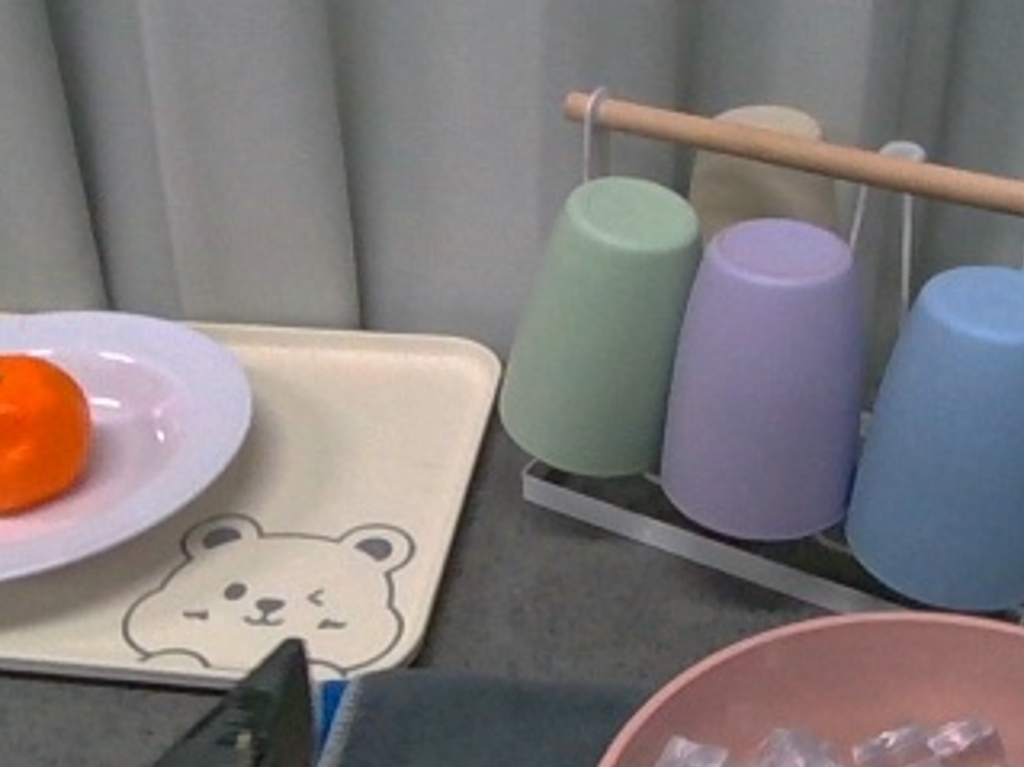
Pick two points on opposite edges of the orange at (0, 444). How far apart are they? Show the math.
Physical size: about 7.2 cm
Edges: (0, 354), (0, 511)
Size in pixels = 511 - 354 = 157 px
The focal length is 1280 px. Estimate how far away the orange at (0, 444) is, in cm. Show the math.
Distance = focal length * physical size / size in pixels = 1280 * 7.2 / 157 = 58.7 cm
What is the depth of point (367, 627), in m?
0.527
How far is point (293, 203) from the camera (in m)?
0.684
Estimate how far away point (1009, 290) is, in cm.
43.5
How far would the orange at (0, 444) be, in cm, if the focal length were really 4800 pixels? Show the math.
Distance = focal length * physical size / size in pixels = 4800 * 7.2 / 157 = 220.1 cm
